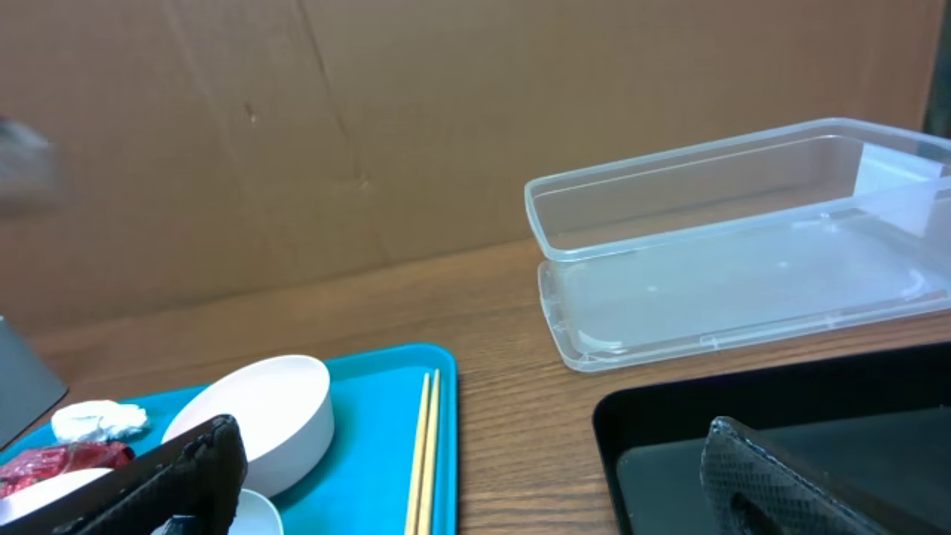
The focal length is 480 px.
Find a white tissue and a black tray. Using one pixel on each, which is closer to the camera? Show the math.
White tissue: pixel (104, 421), depth ≈ 41.7 cm
Black tray: pixel (877, 394), depth ≈ 28.3 cm
Comparison: 28.3 < 41.7
Closer to the camera: black tray
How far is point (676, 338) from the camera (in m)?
0.385
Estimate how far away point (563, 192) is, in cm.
48.4
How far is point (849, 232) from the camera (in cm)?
33.5
